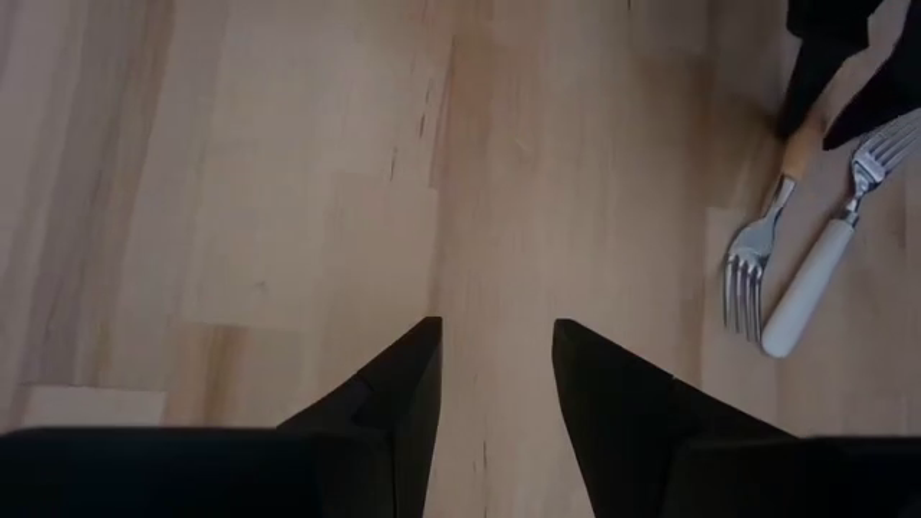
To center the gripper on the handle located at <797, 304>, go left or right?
Right.
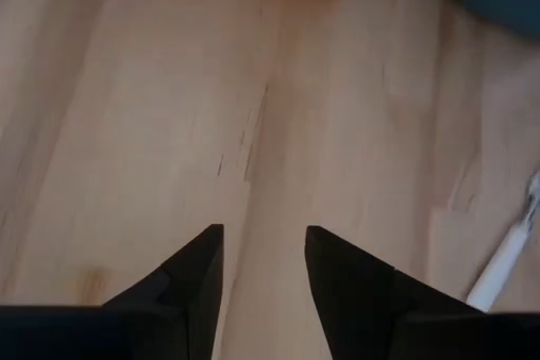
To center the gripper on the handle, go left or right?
Right.
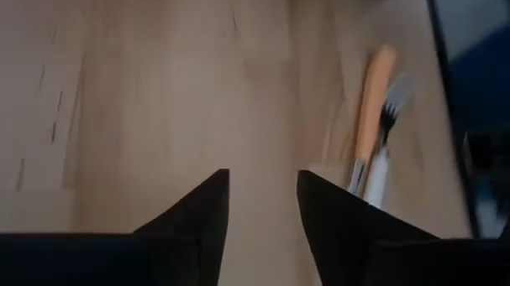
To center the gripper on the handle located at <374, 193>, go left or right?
Right.
